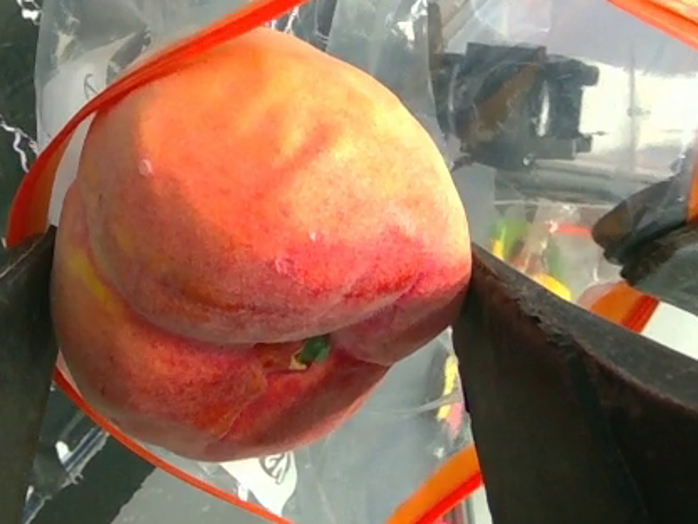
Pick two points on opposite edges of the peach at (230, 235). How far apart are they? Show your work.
Actual size: about 6.4 cm
Edge pixels: (115, 105), (368, 390)
Apparent size = sqrt((368 - 115)^2 + (390 - 105)^2) = 381 px
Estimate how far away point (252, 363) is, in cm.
11.3
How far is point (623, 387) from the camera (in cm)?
7.2
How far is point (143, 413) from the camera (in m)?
0.11
